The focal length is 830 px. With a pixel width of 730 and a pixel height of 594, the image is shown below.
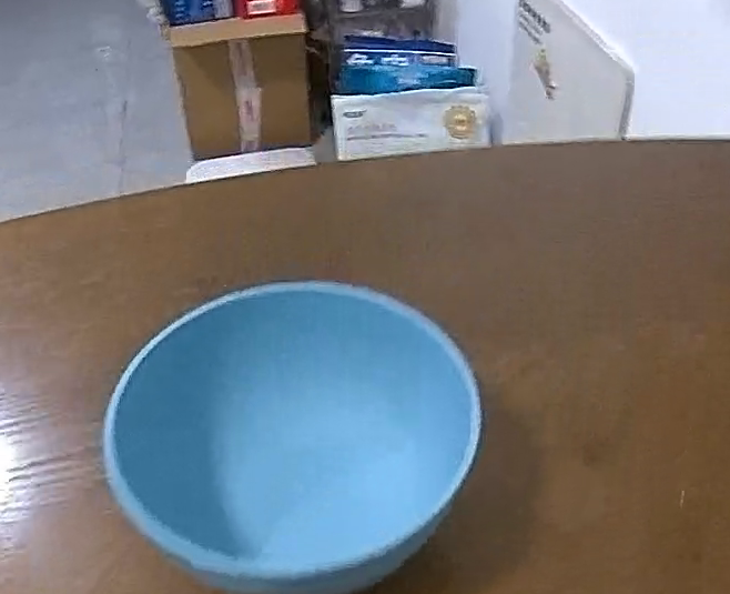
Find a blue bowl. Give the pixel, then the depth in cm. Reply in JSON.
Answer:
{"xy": [294, 444], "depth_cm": 38.4}

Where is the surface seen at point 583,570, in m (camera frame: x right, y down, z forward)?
(0.099, 0.118, 0.344)

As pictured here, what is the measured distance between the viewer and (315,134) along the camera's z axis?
2034 mm

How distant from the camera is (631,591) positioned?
0.335 meters

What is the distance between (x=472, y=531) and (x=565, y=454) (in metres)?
0.066

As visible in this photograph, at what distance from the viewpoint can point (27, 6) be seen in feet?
10.027

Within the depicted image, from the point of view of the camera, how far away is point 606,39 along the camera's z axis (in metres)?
1.129

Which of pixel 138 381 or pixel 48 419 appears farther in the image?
pixel 48 419

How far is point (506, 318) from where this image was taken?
466 millimetres

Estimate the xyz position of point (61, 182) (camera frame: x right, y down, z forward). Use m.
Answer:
(-0.754, -0.314, 1.986)

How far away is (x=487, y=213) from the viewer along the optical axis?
543 mm

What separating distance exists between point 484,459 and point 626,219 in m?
0.233

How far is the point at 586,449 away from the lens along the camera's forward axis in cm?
39.6

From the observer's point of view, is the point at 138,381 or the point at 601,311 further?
the point at 601,311

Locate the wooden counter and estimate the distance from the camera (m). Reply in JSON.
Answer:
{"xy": [649, 527], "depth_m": 0.360}

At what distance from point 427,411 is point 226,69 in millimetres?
1631

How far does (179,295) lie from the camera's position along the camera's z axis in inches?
19.17

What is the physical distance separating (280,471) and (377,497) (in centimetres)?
4.9

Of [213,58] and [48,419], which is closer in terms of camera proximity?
[48,419]
